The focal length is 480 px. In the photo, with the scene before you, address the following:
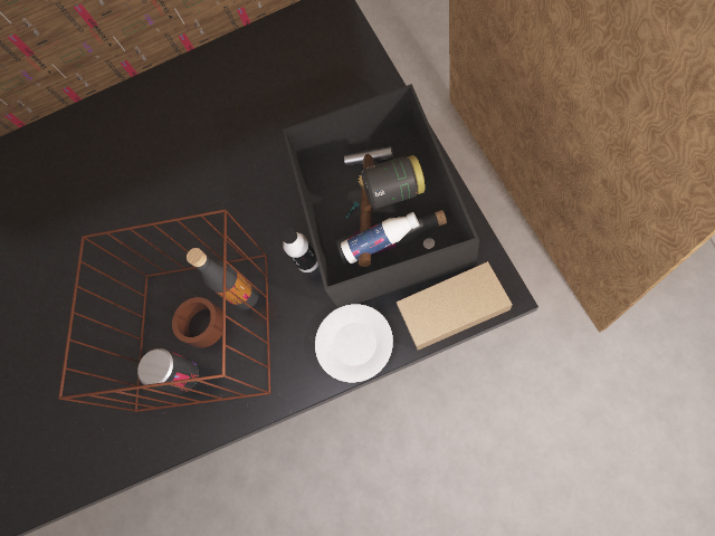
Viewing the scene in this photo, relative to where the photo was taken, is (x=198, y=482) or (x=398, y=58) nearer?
(x=198, y=482)

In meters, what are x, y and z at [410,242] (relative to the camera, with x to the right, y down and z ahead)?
(0.114, -0.054, 1.027)

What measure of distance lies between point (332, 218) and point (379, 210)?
0.108 m

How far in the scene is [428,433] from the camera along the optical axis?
5.098ft

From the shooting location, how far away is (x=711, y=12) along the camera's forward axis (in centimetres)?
70.3

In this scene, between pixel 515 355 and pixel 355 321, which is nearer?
pixel 355 321

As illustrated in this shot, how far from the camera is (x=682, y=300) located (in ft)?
5.133

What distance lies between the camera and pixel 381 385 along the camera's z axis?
5.377 ft

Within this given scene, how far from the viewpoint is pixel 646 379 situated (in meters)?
1.498

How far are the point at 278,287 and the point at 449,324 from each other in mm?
381

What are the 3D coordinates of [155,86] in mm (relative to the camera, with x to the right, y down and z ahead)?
(-573, -515, 1356)

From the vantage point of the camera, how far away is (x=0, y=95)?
1294 millimetres

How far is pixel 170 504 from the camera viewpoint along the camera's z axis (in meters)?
1.620

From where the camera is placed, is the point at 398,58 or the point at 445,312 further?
the point at 398,58

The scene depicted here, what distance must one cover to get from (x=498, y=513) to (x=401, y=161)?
1122 mm

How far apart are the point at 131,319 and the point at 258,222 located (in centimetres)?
36.2

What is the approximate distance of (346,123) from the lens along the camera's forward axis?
108.7 centimetres
